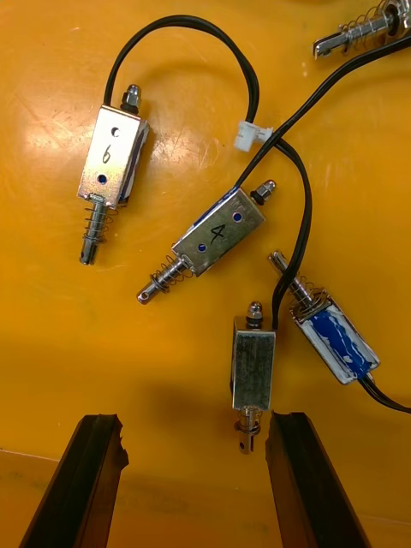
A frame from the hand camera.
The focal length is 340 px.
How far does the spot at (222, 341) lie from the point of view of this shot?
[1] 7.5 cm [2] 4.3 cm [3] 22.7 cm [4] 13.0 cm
4
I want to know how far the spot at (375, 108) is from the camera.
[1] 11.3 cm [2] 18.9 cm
1
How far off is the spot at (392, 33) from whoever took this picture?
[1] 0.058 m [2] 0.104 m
2
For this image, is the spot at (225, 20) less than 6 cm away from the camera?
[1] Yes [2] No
2
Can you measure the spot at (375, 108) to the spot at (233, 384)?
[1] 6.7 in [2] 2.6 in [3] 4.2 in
3
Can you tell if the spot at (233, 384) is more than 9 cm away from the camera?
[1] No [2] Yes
2
